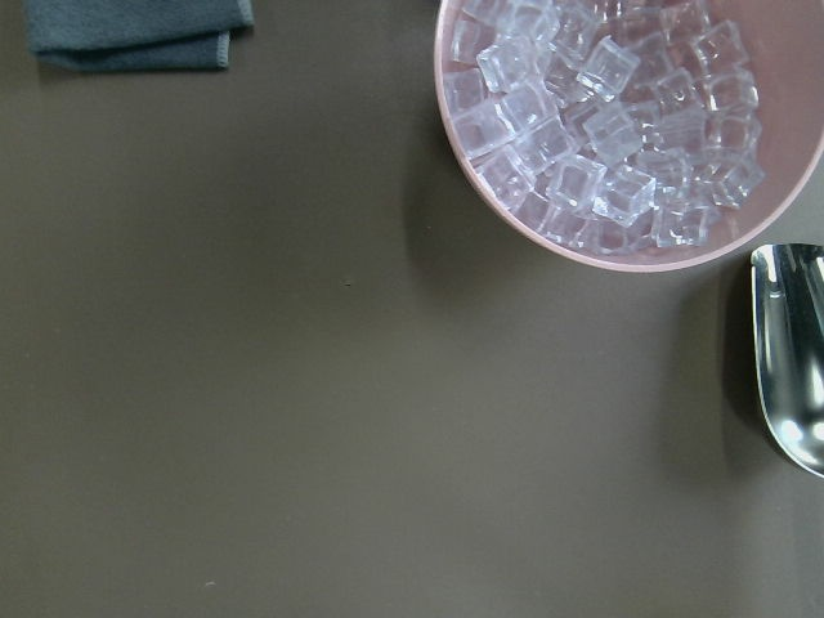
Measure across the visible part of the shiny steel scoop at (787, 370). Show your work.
Physical span ≈ 13.3 cm
Endpoints: (787, 245), (787, 455)
Span in pixels = 455 - 245 = 210 px
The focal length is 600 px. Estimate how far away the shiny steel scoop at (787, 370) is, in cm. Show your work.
Distance from the camera = focal length · physical span / span in pixels = 600 · 13.3 / 210 = 38.0 cm
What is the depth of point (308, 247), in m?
0.371
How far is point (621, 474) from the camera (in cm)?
38.7
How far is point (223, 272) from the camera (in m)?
0.368
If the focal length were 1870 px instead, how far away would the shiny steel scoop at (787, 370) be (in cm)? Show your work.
Distance from the camera = focal length · physical span / span in pixels = 1870 · 13.3 / 210 = 118.4 cm
